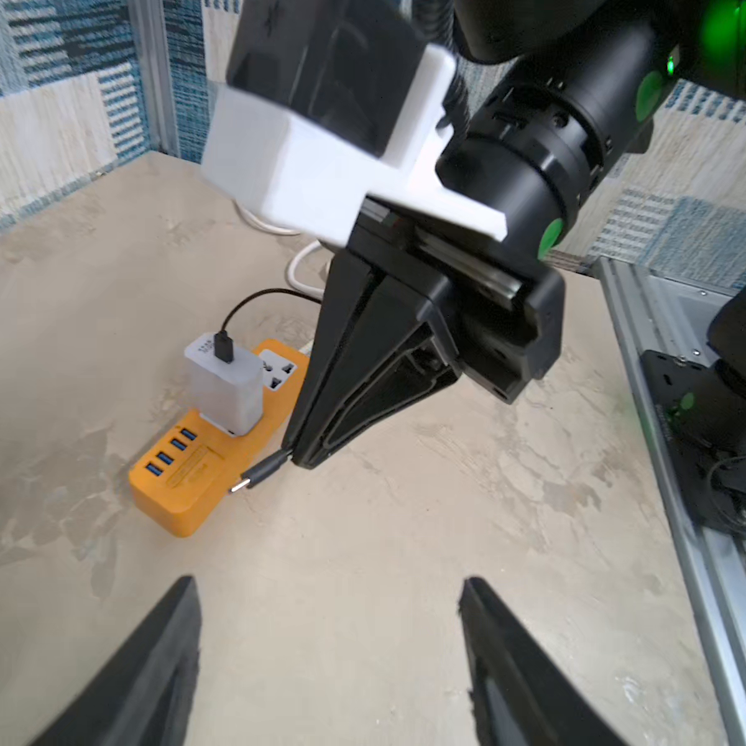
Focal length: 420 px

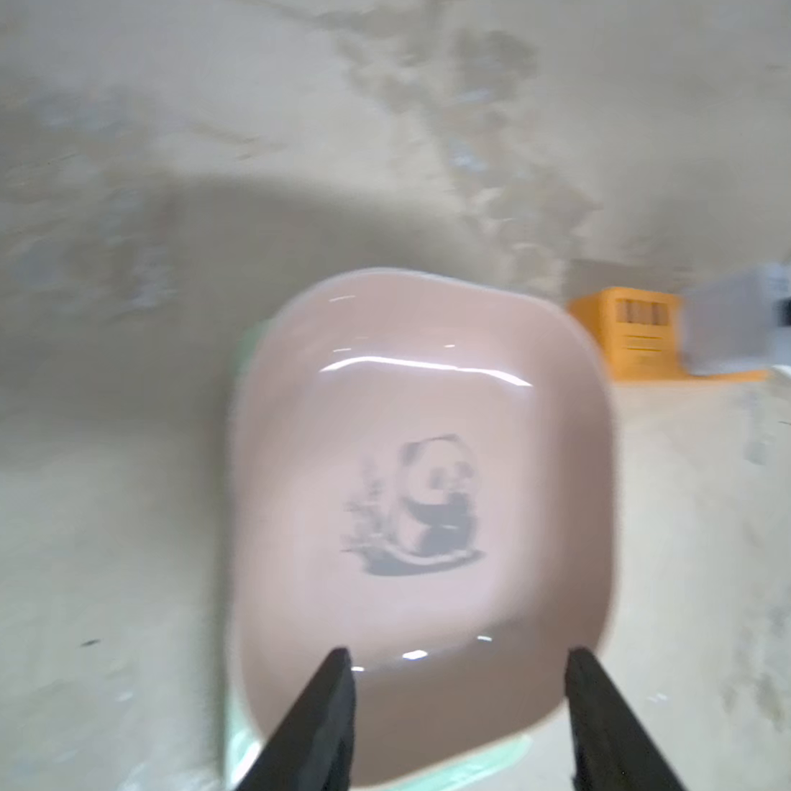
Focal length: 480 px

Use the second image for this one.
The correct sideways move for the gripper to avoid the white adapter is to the left.
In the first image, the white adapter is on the left.
